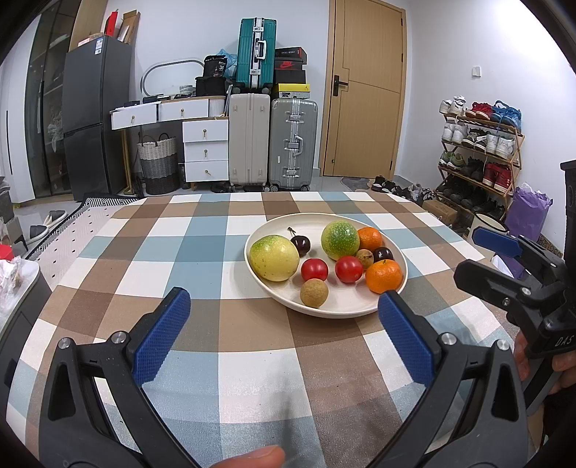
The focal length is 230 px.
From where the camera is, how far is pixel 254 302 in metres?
0.220

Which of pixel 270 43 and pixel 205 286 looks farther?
pixel 270 43

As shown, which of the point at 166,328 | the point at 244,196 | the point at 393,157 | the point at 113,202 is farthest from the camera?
the point at 393,157

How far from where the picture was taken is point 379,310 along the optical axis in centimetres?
10.9

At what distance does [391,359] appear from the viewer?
0.536ft

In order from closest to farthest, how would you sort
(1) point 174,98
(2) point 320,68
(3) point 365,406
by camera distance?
(3) point 365,406
(1) point 174,98
(2) point 320,68

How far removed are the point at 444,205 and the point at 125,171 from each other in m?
2.582

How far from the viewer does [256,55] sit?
1217mm

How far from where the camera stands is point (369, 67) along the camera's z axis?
1711 mm

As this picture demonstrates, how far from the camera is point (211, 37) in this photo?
1327 mm

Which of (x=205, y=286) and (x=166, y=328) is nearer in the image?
(x=166, y=328)

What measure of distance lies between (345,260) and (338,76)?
7.190 ft

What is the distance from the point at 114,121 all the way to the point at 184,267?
5.777 feet

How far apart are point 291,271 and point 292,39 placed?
2203 mm

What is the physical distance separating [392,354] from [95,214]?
188.5 cm

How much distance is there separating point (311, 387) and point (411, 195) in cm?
193.2

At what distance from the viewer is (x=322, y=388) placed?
0.143m

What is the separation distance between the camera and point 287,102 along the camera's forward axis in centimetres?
140.4

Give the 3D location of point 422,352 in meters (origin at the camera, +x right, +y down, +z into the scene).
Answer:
(0.050, 0.044, 0.064)

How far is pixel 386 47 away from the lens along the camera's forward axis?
1588 mm

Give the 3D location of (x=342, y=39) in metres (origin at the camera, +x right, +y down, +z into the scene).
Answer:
(0.551, -1.875, 1.528)

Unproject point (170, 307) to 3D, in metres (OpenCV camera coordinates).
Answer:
(-0.052, 0.033, 0.087)

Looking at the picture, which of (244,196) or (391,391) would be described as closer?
(391,391)
